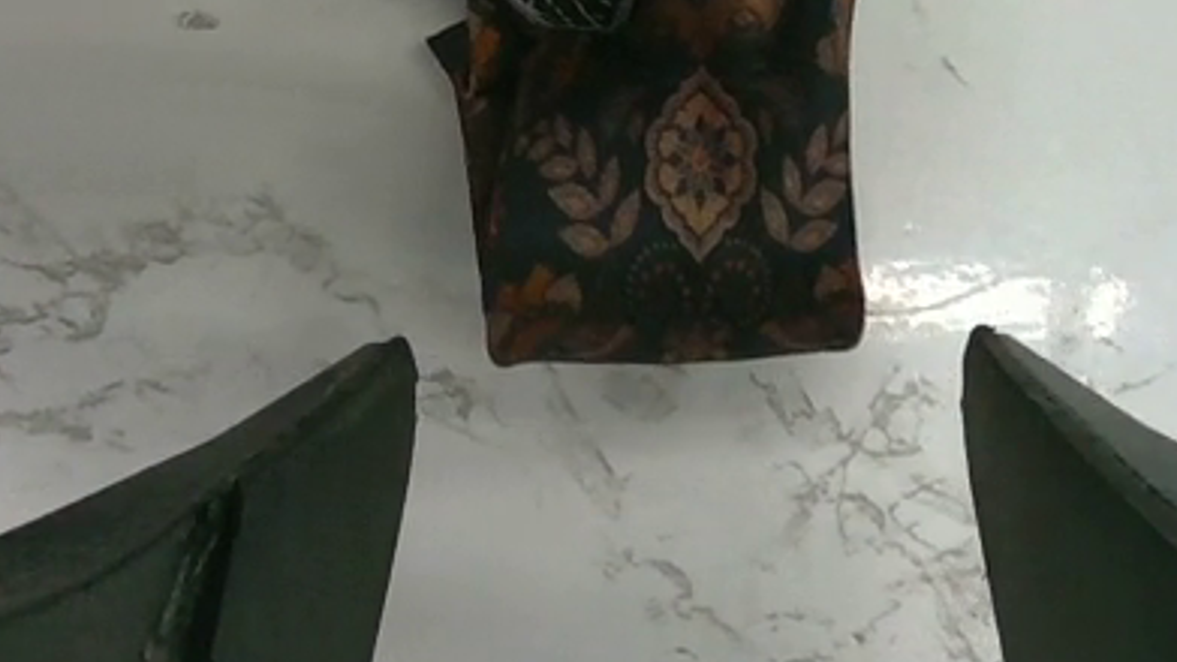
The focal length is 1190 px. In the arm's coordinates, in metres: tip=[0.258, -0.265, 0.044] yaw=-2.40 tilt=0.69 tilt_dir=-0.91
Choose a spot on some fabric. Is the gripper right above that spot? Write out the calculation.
Fabric: at (663, 160)
Where the gripper would land: (683, 363)
Gap right in the picture ≈ -0.003 m
Gap up in the picture ≈ 0.027 m
Picture right, in the arm's axes = (cos(yaw), sin(yaw)) = (cos(-2.40), sin(-2.40)) = (-0.737, -0.675)
Picture up, in the arm's axes = (-sin(yaw), cos(yaw)) = (0.675, -0.737)
Move = gap right × picture right + gap up × picture up = -0.003 × (-0.737, -0.675) + 0.027 × (0.675, -0.737) = (0.020, -0.018) m
Goal = tip + move = (0.258, -0.265) + (0.020, -0.018) = (0.278, -0.283) m
Length of the move = √(0.020² + (-0.018)²) = 0.027 m
Lined up (within 0.02 m)? 0.027 ≥ 0.02, so no
